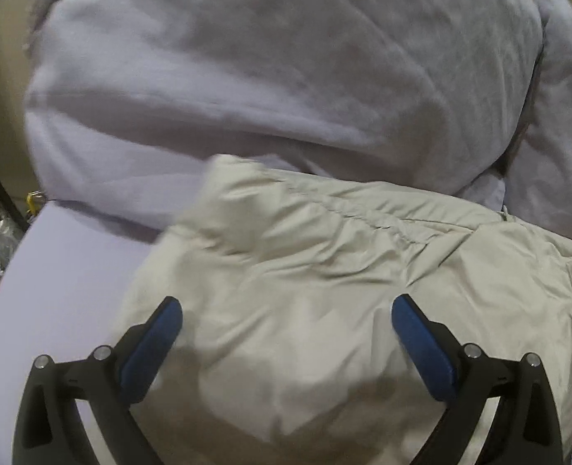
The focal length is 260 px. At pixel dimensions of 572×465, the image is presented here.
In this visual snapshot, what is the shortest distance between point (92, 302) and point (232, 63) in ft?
0.655

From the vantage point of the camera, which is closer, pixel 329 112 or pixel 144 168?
pixel 329 112

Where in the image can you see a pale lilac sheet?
(62, 273)

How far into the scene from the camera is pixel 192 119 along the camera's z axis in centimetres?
14.9

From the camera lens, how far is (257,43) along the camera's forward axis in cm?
11.3

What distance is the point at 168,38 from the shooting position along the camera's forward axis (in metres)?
0.108

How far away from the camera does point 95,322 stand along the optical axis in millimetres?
146

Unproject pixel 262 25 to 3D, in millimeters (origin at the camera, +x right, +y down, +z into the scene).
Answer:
(-13, -115, 108)

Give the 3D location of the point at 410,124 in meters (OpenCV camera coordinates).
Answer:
(0.078, -0.068, 0.137)

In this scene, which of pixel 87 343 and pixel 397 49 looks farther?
pixel 87 343

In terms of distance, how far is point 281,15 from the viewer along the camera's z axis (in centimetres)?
10.3

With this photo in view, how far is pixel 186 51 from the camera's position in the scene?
0.379ft

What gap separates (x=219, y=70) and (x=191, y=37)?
0.029 m

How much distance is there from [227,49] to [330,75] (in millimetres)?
61

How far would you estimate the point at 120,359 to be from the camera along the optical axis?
6.2cm

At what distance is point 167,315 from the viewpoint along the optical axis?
92 mm

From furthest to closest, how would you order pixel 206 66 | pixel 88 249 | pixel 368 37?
pixel 88 249, pixel 206 66, pixel 368 37

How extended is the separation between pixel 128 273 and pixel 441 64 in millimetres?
256
